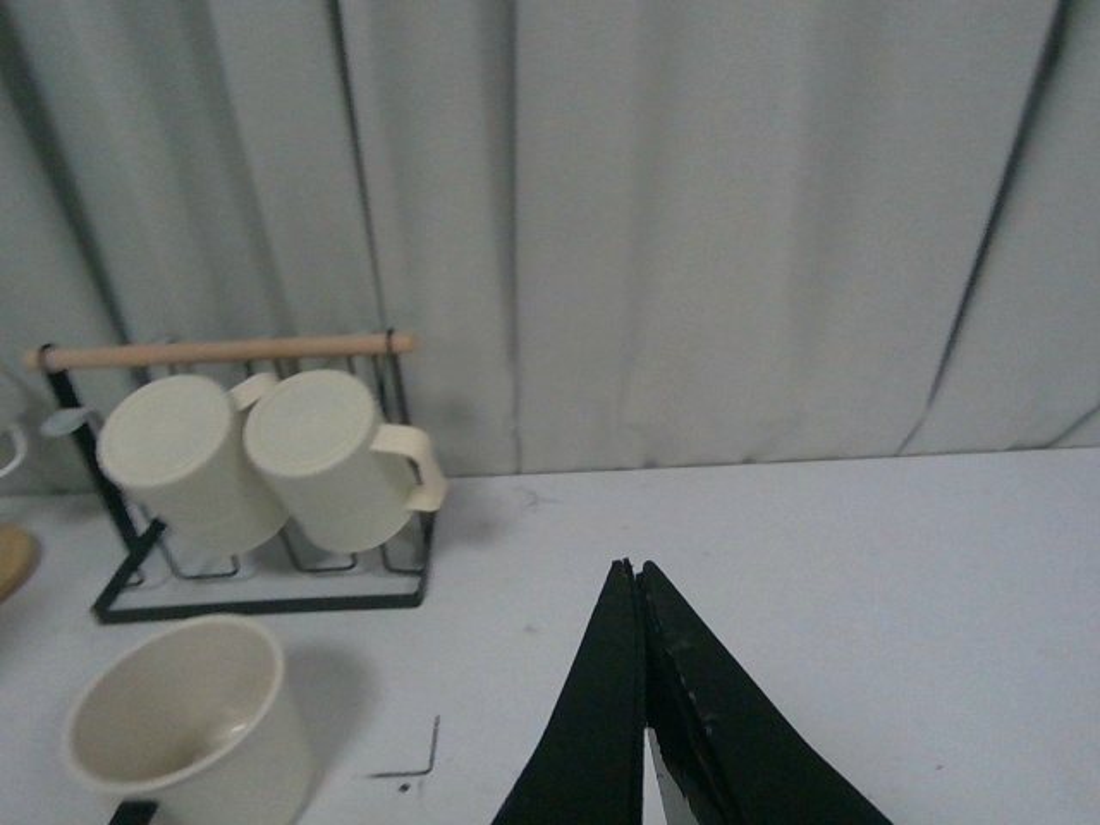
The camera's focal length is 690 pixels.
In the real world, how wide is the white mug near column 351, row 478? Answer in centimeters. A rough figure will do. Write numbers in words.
seven centimetres
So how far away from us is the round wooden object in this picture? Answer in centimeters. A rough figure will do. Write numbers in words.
fifty-three centimetres
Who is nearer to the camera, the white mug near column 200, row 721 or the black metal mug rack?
the white mug
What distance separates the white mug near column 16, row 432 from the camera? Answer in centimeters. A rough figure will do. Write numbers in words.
forty-eight centimetres
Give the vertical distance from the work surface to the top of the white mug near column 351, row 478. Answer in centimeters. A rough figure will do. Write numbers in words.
seventeen centimetres
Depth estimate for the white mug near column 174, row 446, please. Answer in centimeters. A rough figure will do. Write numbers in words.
thirty-eight centimetres
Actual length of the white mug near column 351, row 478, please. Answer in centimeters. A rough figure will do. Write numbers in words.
twelve centimetres
